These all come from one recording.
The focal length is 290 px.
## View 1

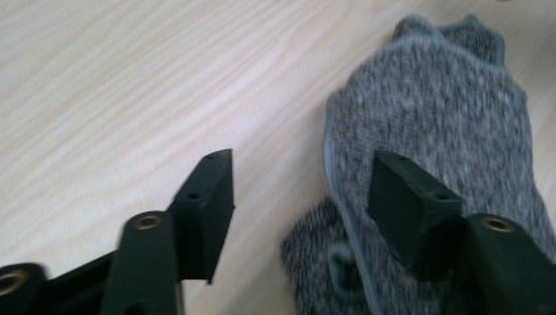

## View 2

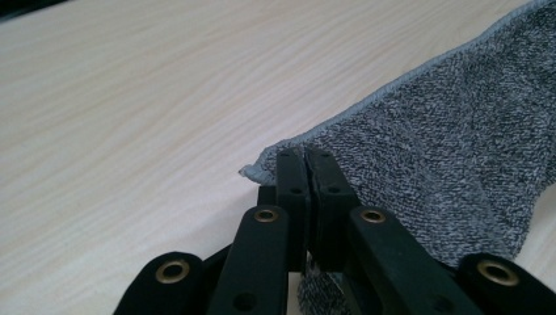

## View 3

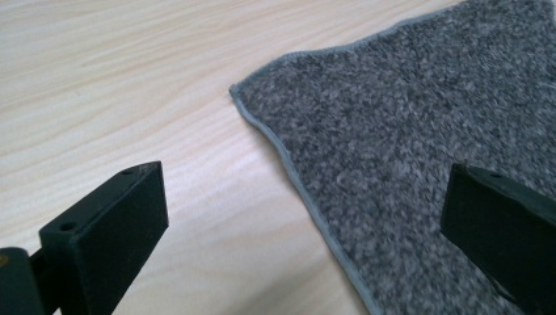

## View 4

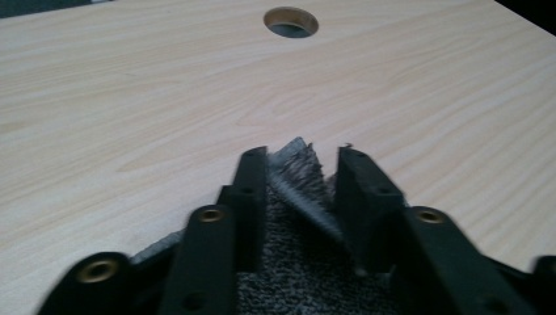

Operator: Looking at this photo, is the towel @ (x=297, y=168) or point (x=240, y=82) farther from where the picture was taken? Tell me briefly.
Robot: The farther one is point (x=240, y=82).
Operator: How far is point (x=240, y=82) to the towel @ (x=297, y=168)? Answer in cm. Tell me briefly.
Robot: Best guess: 8.4cm.
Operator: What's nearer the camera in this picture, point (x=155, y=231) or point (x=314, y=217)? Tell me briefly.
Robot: Should be point (x=314, y=217).
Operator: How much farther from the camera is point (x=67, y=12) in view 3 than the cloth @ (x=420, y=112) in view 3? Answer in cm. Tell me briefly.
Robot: By about 3.8cm.
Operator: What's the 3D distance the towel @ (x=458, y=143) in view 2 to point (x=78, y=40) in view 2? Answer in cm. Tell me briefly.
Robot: approx 36.6cm
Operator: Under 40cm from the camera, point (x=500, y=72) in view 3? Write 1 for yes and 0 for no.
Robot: 1
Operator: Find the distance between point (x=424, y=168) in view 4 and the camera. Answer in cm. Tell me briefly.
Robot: Estimated at 18.1cm.
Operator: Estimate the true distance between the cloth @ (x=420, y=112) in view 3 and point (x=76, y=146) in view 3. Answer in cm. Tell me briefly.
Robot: Straight line: 22.9cm.
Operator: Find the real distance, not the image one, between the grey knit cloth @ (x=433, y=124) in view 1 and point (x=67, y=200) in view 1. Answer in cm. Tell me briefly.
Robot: Roughly 17.6cm.
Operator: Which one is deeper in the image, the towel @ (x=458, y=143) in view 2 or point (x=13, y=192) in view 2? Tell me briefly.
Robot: Point (x=13, y=192) in view 2, I'd say.
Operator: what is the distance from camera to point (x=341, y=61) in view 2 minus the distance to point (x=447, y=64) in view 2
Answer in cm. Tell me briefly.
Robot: 12.7cm more distance.
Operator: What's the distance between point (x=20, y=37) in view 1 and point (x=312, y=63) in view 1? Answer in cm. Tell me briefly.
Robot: Straight line: 19.4cm.
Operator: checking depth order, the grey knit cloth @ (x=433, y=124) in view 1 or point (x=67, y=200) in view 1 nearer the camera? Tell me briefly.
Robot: The grey knit cloth @ (x=433, y=124) in view 1, by the look of it.
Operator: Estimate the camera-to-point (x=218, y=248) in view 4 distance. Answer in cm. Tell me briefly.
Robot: Approximately 6.0cm.
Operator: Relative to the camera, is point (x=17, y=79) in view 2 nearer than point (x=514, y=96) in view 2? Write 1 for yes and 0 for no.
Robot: 0
